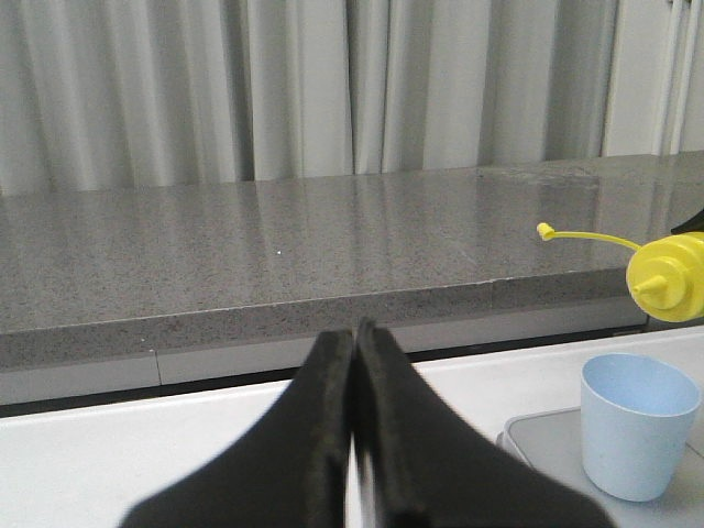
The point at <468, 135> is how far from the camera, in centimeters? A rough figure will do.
Around 122cm.
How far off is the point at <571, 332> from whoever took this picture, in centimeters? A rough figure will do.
Approximately 67cm.
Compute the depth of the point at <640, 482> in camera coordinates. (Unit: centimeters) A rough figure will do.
Roughly 37cm from the viewpoint.
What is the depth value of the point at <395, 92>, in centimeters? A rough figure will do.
Maybe 115cm.
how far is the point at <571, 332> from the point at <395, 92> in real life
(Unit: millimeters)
About 665mm.
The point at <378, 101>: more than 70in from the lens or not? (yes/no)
no
